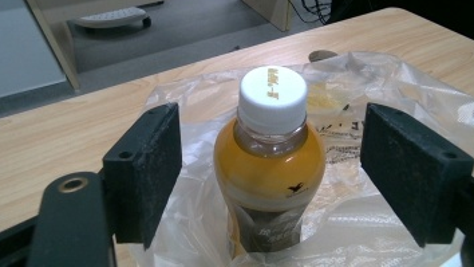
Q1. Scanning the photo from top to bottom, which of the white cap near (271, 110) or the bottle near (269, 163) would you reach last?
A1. the bottle

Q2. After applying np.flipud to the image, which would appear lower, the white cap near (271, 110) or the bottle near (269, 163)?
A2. the white cap

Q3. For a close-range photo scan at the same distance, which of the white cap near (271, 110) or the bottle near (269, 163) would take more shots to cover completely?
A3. the bottle

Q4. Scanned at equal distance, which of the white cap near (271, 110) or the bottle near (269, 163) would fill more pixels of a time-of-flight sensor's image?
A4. the bottle

